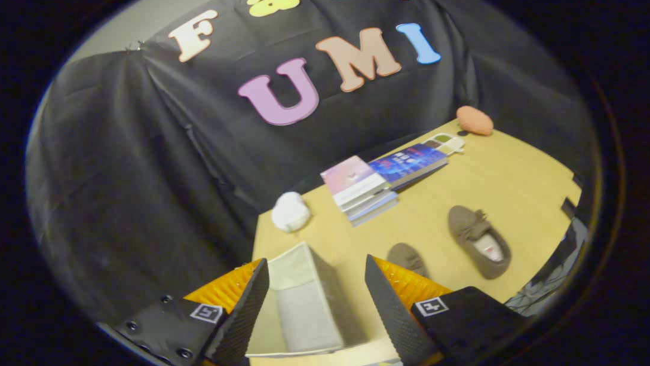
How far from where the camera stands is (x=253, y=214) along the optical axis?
3.692ft

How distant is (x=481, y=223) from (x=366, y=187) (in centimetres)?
33.4

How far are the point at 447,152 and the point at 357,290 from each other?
2.074 ft

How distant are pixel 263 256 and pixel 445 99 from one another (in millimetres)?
1227

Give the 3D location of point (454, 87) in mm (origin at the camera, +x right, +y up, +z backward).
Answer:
(746, 633, -806)

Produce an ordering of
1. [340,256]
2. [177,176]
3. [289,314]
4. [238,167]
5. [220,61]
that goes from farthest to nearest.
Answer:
[238,167] > [177,176] > [220,61] > [340,256] > [289,314]

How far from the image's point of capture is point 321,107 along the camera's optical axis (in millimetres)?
851

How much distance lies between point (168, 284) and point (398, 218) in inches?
36.29

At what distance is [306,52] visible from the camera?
0.700m

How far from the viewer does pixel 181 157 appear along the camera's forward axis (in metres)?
0.795

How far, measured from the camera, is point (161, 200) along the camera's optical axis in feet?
2.104

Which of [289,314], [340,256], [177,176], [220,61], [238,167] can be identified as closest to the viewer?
[289,314]

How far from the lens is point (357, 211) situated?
1.813 feet

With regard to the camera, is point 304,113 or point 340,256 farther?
point 304,113

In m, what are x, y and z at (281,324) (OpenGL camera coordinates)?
(-0.092, -0.357, -0.315)

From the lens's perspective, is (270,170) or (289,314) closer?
(289,314)

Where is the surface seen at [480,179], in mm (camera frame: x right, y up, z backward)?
(484, 16, -467)

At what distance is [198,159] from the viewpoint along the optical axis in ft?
2.924

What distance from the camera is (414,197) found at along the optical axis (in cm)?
55.4

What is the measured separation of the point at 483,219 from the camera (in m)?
0.285

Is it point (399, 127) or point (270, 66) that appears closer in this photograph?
point (270, 66)

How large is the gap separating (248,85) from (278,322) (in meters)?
1.016

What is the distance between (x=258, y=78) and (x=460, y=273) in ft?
3.479
